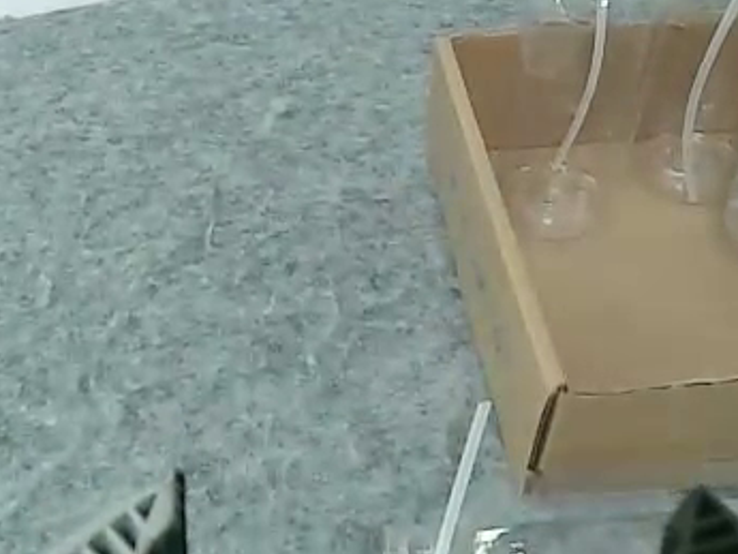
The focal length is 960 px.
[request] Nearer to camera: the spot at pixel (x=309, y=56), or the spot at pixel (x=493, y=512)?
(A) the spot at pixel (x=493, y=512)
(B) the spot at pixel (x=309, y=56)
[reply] A
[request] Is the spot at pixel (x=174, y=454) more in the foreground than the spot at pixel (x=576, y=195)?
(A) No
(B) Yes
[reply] B
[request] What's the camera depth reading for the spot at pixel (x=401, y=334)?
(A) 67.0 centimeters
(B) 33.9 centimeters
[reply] B
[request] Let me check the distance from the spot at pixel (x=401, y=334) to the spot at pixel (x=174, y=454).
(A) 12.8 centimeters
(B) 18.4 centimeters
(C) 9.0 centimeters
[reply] C
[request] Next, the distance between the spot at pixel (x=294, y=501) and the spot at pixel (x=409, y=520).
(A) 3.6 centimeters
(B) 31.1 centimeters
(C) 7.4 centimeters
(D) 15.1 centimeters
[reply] A
